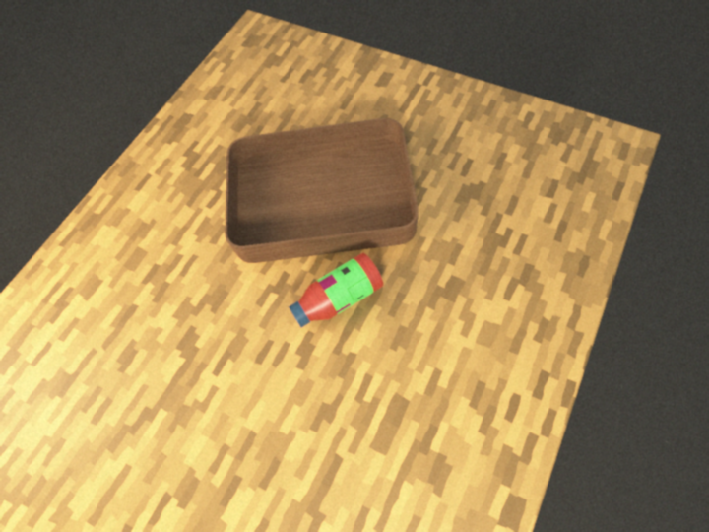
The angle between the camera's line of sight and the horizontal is 65 deg.
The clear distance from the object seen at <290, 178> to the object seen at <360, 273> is 2.0 cm.
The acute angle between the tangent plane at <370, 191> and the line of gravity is 90 deg.
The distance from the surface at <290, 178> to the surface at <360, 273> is 20.5 cm.
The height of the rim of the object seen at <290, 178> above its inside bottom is 4.1 cm.
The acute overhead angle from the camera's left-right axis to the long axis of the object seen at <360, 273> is 32 deg.
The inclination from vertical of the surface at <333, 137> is 0 deg.
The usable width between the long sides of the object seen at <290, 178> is 17.2 cm.
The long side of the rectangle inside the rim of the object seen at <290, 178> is 24.0 cm.
